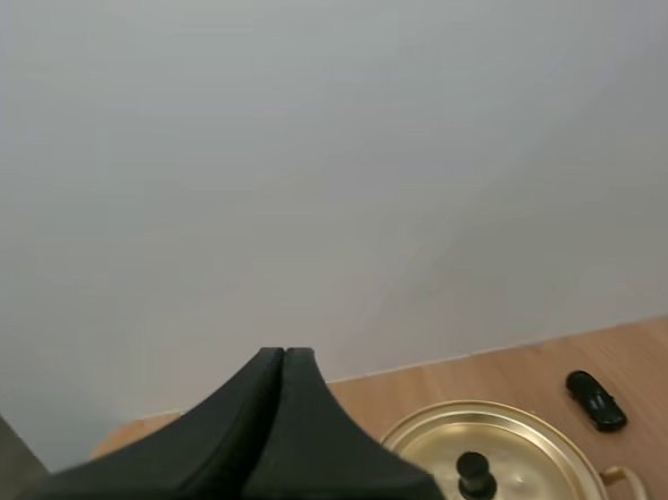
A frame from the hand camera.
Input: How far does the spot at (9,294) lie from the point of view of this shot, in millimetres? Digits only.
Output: 471
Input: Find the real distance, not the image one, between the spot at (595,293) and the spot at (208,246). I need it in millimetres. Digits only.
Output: 444
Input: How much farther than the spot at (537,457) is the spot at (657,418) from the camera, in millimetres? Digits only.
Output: 82
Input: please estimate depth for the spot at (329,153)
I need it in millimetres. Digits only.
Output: 423
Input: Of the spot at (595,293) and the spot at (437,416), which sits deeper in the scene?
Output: spot at (595,293)
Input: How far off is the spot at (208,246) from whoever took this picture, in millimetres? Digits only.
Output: 459
